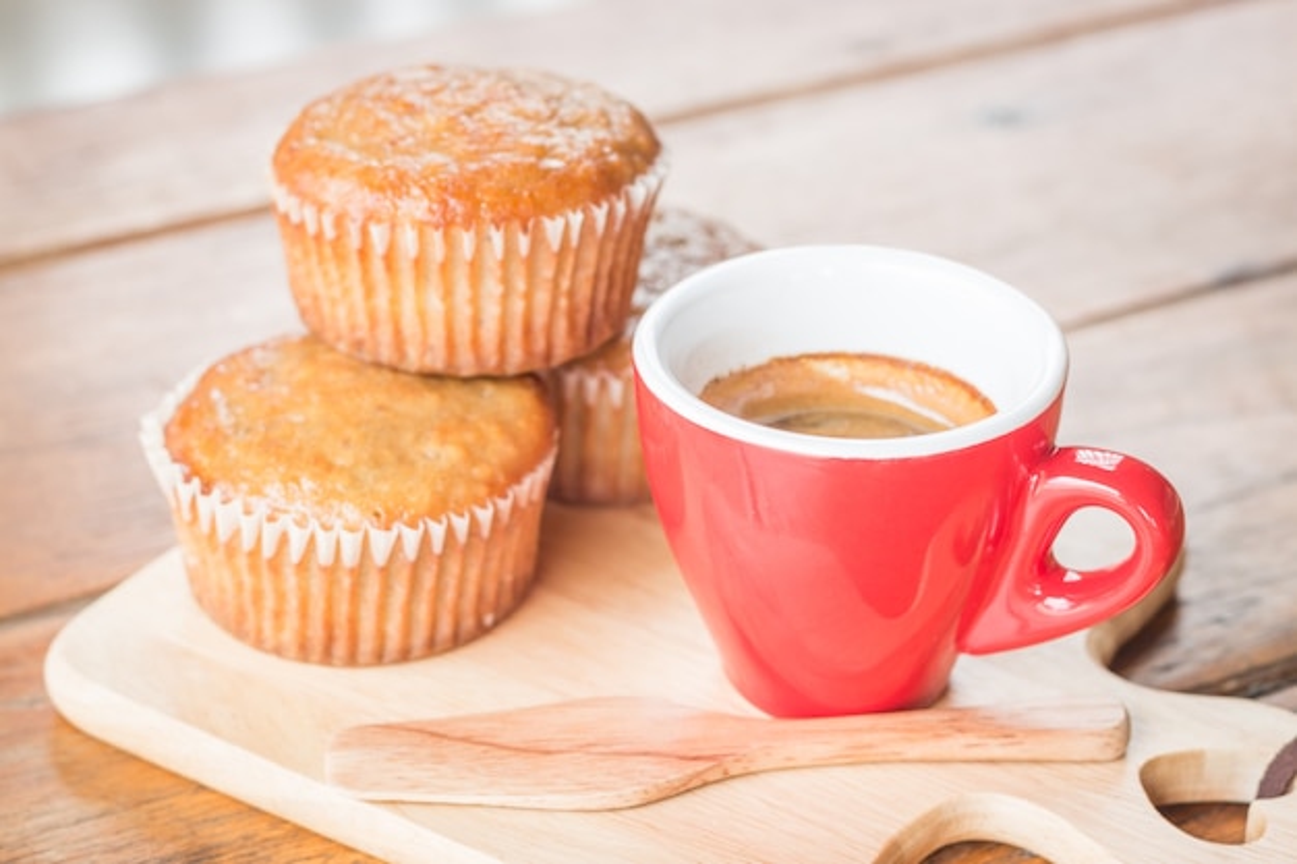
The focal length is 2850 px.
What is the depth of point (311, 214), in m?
0.465
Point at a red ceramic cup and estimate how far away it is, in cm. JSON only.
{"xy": [879, 508], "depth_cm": 41.3}
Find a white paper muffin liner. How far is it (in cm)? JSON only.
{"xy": [347, 568], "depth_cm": 45.1}
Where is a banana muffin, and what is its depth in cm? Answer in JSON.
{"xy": [353, 498], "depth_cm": 44.7}
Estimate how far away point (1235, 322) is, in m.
0.567
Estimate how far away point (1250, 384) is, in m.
0.545
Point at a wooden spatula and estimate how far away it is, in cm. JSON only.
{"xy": [686, 749], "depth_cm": 43.4}
